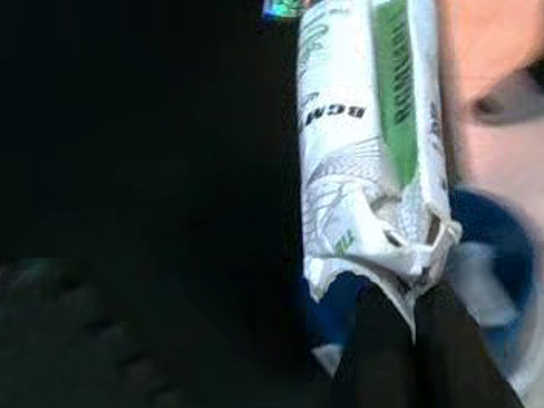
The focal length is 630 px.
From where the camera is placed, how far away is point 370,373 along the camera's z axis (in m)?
0.07

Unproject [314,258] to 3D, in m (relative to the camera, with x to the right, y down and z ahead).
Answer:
(0.008, 0.010, 0.115)

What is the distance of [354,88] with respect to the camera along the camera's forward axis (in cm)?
13.7

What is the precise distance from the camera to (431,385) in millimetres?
71

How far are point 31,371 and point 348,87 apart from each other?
0.45 meters

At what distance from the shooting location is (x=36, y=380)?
1.691 feet

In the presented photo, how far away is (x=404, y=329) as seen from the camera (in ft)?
0.26

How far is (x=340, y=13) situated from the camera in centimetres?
15.6

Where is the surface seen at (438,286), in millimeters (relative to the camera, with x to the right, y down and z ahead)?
(24, 12, 88)

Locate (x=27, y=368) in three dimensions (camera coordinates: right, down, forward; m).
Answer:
(-0.186, 0.127, 0.509)

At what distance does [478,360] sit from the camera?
7.2cm

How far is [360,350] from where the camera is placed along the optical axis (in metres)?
0.08

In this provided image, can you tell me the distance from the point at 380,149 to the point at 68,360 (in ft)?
1.57

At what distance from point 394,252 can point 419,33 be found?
2.67 inches

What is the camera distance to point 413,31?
5.61 inches
